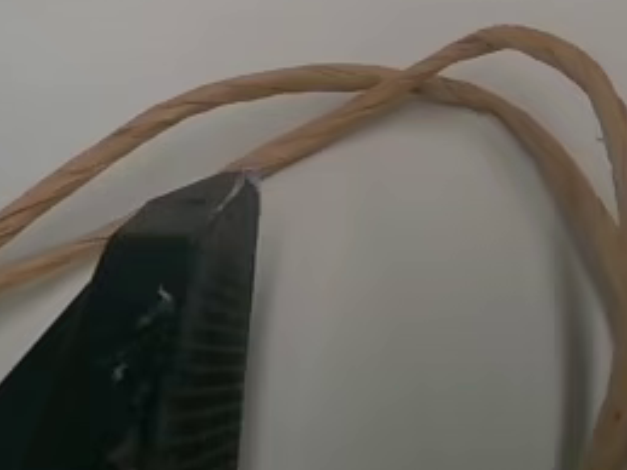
Measure how far pixel (100, 168) and pixel (587, 204) are from each other.
Options: 21.7 centimetres | 11.5 centimetres | 3.2 centimetres | 6.1 centimetres
6.1 centimetres
Between pixel (289, 209) and pixel (422, 132), what's the distance?
Options: 2.1 centimetres | 1.0 centimetres
2.1 centimetres
Find the distance between pixel (623, 124) and pixel (424, 93).
Options: 1.5 centimetres | 2.9 centimetres
2.9 centimetres
Report the depth value at pixel (52, 185).
Options: 12.2 centimetres | 5.6 centimetres
12.2 centimetres
please estimate depth for pixel (100, 168)
Options: 6.4 centimetres | 12.4 centimetres
12.4 centimetres
How far from the camera would you say pixel (424, 93) is?
Options: 19.8 centimetres | 12.8 centimetres
12.8 centimetres
How far off is pixel (422, 132) from whoever took this picture?
Options: 3.3 centimetres | 6.4 centimetres | 12.7 centimetres | 1.7 centimetres
12.7 centimetres
